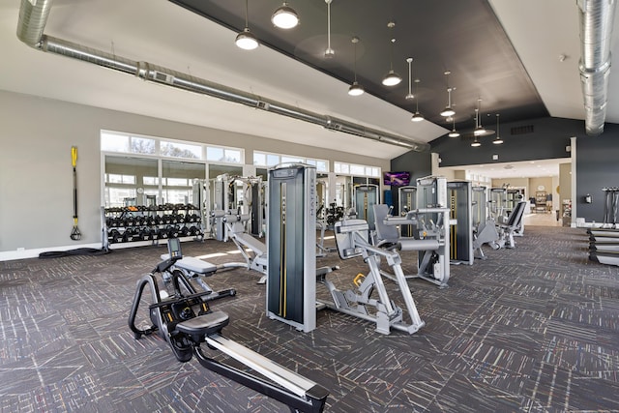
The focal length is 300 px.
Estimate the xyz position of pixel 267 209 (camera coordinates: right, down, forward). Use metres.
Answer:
(-0.44, 0.03, 3.16)

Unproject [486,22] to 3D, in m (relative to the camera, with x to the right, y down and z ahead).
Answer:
(3.16, -3.27, 5.39)

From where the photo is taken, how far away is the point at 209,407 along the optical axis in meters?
1.85

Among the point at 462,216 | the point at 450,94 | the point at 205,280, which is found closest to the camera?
the point at 205,280

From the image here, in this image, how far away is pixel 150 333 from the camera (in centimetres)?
284

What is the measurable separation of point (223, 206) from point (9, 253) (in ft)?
15.8

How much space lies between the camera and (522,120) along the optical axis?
12.8 m

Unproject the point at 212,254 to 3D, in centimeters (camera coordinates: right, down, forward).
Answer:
(-222, 110, 692)

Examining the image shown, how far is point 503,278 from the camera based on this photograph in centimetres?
479

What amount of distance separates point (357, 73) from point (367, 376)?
23.7 feet

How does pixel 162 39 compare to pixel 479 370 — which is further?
pixel 162 39

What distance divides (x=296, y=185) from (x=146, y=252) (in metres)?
5.87

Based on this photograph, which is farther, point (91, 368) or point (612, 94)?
point (612, 94)

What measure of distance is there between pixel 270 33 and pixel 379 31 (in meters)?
2.03

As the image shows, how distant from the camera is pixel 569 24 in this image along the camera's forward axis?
5043 millimetres

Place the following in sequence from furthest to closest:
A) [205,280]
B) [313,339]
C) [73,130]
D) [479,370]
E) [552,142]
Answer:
[552,142], [73,130], [205,280], [313,339], [479,370]

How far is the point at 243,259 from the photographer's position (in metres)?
6.49

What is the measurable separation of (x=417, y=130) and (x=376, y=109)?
384 cm

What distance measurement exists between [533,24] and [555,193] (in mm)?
21293

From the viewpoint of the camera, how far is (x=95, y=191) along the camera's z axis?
7449 millimetres

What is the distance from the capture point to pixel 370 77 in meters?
7.95

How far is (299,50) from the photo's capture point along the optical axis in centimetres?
636

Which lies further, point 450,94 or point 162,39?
point 450,94
